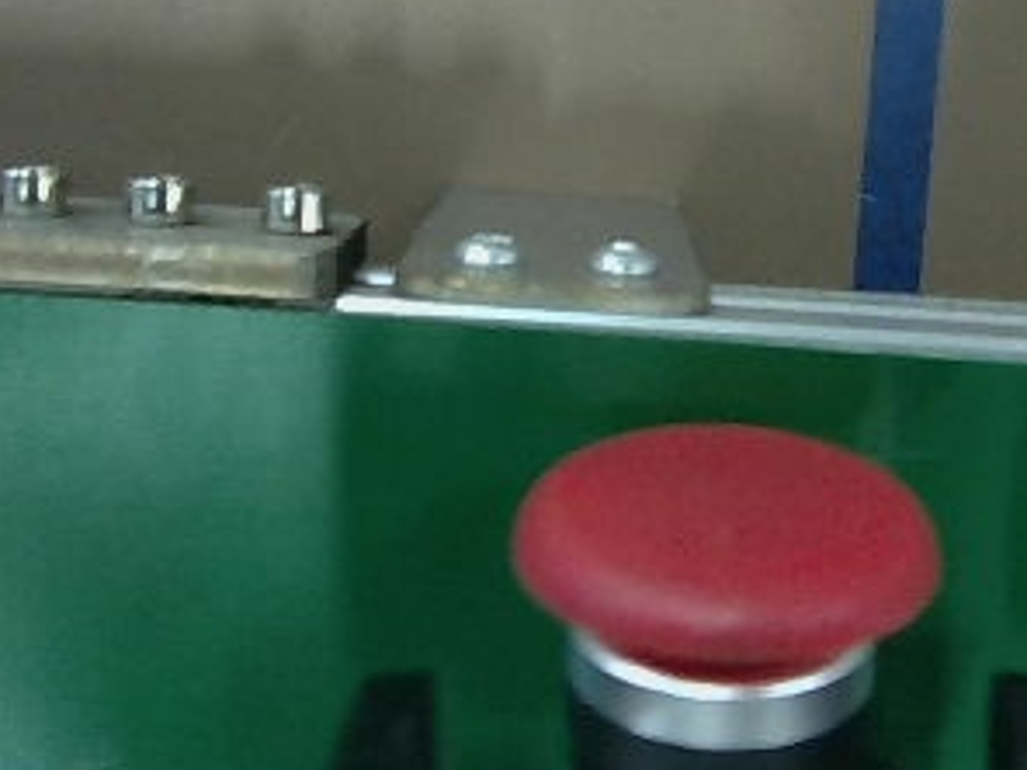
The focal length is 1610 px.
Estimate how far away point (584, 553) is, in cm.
15.1
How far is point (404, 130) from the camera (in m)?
0.237
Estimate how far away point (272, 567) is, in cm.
17.4
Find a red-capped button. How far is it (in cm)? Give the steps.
Pixel: (726, 553)
Opposite edges: (515, 551), (938, 551)
Size in pixels = 938 - 515 = 423 px
True size ≈ 4.1 cm
Distance from the camera = focal length * true size / size in pixels = 1610 * 4.1 / 423 = 15.6 cm
